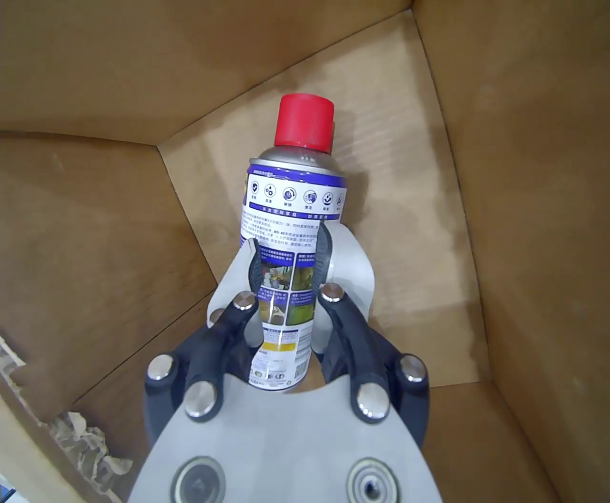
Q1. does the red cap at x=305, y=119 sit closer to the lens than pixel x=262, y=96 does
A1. Yes.

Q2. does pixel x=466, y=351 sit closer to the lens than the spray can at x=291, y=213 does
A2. No.

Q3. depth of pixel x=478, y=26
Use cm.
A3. 7.9 centimeters.

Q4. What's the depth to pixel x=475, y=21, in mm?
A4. 79 millimeters.

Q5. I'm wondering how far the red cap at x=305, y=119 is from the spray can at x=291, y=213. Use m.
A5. 0.049 meters.

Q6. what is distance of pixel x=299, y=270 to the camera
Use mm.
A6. 117 millimeters.

